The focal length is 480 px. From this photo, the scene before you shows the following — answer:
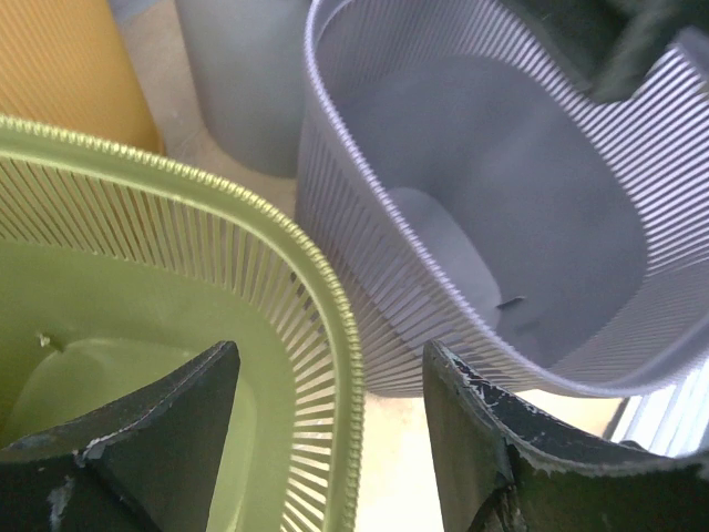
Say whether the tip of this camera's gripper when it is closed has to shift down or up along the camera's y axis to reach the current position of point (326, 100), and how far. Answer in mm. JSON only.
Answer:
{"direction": "up", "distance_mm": 94}

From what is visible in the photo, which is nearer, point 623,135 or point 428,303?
point 428,303

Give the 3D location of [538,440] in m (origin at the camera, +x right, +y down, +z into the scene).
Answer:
(0.029, 0.027, 0.074)

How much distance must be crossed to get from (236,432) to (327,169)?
0.955 feet

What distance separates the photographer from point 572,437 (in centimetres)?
7.6

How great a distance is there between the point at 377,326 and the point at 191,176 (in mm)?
149

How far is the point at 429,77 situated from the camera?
36.7 centimetres

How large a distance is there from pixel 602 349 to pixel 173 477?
259 mm

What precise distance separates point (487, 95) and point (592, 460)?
1.269 feet

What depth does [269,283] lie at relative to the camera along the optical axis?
21.4 centimetres

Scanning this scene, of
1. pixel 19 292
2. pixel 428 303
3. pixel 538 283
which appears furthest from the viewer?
pixel 538 283

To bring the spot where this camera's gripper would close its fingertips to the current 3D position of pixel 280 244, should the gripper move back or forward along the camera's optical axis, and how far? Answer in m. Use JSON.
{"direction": "forward", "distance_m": 0.033}

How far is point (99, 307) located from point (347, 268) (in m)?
0.20

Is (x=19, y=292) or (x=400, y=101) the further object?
(x=400, y=101)

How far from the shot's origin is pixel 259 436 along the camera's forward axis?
407 millimetres

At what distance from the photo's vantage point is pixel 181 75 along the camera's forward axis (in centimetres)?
53.5

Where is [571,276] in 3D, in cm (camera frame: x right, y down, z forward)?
(18.3, 0.9, 40.0)

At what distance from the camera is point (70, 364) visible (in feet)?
1.35

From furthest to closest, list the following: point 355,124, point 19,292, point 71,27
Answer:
1. point 355,124
2. point 19,292
3. point 71,27

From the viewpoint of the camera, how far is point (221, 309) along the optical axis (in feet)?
0.98

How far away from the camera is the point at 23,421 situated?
15.22 inches

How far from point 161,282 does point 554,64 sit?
23.5 cm

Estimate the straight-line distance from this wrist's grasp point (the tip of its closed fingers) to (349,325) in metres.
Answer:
0.02

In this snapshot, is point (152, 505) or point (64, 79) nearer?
point (152, 505)

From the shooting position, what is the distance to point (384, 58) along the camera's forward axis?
0.32 metres

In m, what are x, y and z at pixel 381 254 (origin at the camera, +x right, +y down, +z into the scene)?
(0.013, -0.005, 0.221)

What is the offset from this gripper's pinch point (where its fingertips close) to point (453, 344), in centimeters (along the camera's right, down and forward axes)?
(5.1, 0.9, 6.5)
